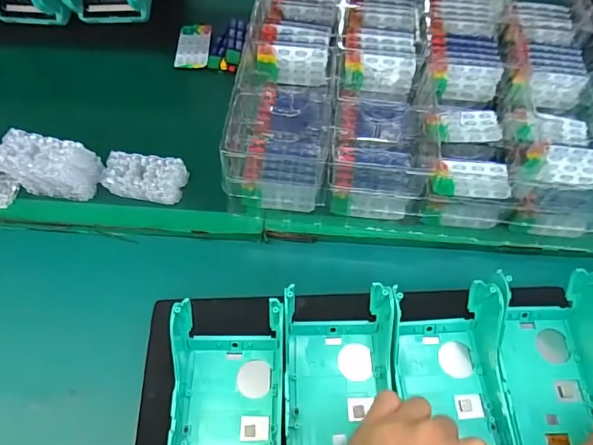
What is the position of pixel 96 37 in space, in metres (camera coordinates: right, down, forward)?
(-0.238, -0.220, 0.527)

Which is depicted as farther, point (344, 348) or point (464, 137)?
point (464, 137)

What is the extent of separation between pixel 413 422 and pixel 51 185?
13.71 inches

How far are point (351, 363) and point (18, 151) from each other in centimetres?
32.7

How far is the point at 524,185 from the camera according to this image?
36.7cm

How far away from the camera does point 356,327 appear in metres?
0.351

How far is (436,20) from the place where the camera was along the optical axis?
441 mm

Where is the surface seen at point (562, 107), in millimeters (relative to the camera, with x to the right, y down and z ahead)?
(259, -112, 425)

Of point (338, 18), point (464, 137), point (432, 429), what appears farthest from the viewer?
point (338, 18)

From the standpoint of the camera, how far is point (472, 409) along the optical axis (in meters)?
0.324

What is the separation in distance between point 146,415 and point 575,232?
15.07 inches

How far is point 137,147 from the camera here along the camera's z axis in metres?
0.580

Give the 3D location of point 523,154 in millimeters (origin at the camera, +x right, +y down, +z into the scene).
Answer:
(195, -59, 376)

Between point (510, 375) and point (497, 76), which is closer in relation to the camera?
point (510, 375)

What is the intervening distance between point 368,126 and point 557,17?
23.8 centimetres

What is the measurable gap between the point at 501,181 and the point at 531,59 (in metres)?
0.140

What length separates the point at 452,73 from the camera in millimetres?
413

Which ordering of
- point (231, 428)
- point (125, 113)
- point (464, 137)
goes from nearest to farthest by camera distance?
1. point (231, 428)
2. point (464, 137)
3. point (125, 113)

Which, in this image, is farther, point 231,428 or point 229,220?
point 229,220

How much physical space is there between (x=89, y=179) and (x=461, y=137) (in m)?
0.339

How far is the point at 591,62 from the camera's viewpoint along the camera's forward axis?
0.413 meters

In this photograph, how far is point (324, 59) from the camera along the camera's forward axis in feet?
1.367

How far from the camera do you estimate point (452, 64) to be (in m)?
0.411
